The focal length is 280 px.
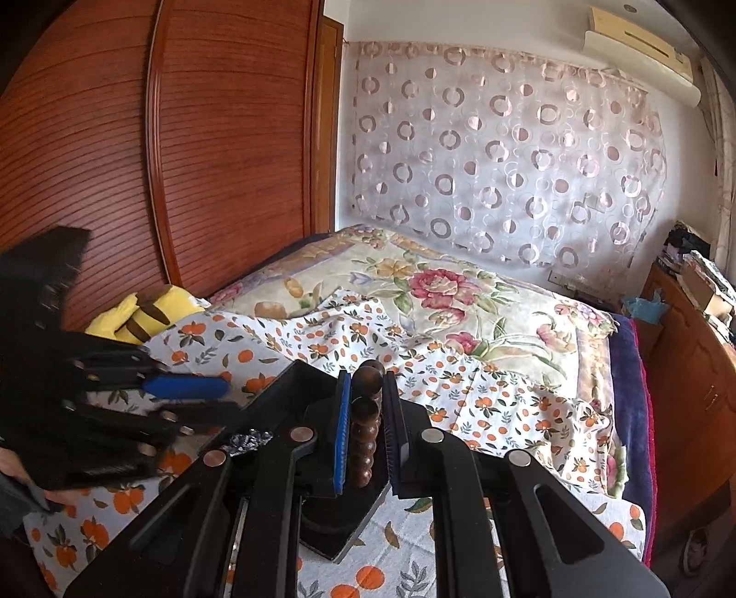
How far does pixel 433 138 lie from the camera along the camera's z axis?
5.312ft

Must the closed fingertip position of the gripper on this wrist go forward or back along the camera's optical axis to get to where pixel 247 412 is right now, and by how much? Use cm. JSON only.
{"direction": "forward", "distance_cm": 7.7}

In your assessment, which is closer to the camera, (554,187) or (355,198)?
(554,187)

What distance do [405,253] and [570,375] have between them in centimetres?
85.4

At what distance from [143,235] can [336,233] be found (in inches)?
35.11

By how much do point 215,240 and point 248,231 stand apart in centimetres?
15.9

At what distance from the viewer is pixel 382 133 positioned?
1.767 metres

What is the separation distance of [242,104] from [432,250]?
1.048 m

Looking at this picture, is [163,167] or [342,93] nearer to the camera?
[163,167]

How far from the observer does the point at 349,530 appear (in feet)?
0.455

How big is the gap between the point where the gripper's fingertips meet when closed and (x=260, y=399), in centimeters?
13.2

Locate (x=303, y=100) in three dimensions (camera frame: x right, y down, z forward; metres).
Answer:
(-0.268, -0.892, 0.946)

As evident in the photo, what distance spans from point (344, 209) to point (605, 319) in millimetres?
1999

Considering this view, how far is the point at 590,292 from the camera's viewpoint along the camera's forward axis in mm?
1473

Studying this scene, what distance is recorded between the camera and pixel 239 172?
865 mm

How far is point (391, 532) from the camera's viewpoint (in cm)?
17.2

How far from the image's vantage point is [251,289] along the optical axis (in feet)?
2.738

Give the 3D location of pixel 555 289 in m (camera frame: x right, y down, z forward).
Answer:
(1.312, -0.144, 1.651)

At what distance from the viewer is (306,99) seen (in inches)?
37.09

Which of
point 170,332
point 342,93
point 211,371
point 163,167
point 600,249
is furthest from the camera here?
point 342,93

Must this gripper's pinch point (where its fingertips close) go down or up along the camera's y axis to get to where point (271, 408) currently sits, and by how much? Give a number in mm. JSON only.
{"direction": "down", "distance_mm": 50}

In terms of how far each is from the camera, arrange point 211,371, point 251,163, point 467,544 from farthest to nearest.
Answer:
1. point 251,163
2. point 211,371
3. point 467,544

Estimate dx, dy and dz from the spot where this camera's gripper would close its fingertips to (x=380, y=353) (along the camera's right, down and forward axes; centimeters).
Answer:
(3.4, 6.8, 56.0)

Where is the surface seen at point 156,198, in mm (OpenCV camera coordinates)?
(-619, -329, 621)

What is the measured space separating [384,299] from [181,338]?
0.688 metres

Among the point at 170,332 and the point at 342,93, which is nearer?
the point at 170,332

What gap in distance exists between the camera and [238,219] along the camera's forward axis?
0.943 metres
